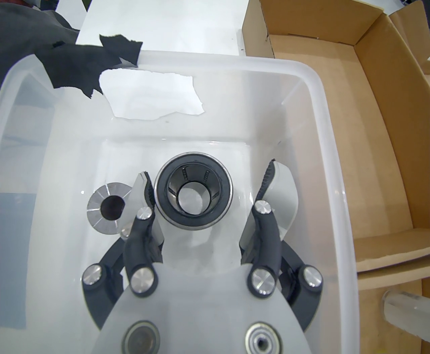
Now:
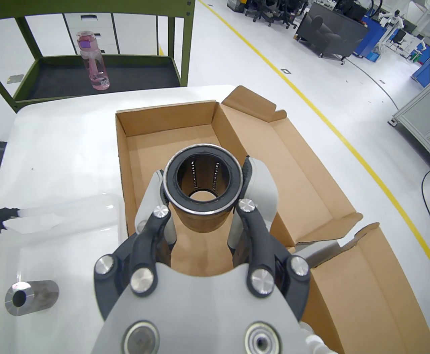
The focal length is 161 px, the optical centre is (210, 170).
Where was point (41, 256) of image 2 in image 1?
[132, 158]
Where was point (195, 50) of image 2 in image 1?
out of view
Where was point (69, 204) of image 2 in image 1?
[232, 65]
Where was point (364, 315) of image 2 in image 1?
out of view
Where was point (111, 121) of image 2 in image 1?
[222, 10]
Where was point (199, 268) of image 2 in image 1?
hidden
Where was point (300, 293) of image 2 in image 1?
on the gripper
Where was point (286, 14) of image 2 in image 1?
out of view
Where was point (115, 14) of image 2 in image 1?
out of view
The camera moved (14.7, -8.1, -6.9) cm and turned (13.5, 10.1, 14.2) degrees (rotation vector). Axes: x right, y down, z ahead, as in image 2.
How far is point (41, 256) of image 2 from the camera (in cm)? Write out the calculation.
Match in image 1: (132, 158)
Lens distortion: too large to triangulate
Estimated depth ≈ 22.6 cm
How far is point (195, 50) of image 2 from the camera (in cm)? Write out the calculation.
Match in image 1: out of view, so can't triangulate
Estimated depth ≈ 194.9 cm
